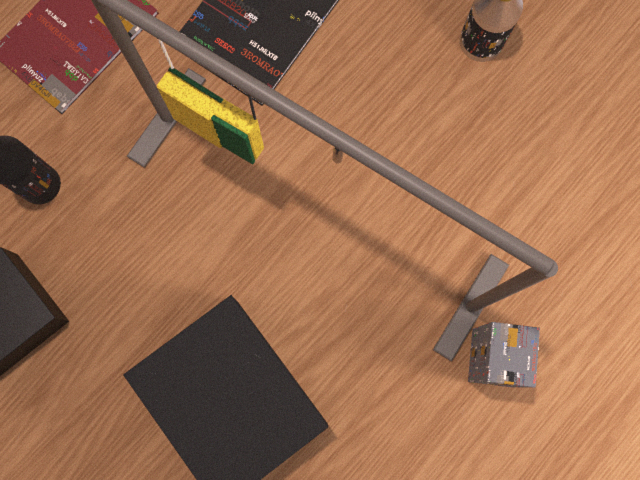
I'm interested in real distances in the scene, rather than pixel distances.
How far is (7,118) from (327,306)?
54.6 cm

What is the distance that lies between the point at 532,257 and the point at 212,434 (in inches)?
18.94

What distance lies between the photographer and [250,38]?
1.19 meters

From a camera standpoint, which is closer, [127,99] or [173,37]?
[173,37]

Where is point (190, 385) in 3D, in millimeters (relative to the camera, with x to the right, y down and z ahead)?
(-164, 184, 1017)

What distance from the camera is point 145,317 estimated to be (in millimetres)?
1131

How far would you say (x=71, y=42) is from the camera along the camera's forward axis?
1191mm

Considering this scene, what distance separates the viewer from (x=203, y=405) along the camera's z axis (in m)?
1.01

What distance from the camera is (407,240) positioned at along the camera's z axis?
1.15 meters

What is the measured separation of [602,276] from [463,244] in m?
0.20

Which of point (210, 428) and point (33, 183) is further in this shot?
point (33, 183)

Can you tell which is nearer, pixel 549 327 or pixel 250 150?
pixel 250 150

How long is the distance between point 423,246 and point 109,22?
0.54 metres

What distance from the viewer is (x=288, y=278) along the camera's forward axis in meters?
1.14

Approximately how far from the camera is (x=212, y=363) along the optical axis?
3.353 feet

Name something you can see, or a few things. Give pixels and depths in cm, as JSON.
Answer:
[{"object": "sponge", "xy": [190, 104], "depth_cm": 88.7}]

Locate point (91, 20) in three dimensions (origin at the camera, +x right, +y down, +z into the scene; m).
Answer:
(-0.341, -0.328, 1.197)

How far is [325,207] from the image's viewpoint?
3.804 feet
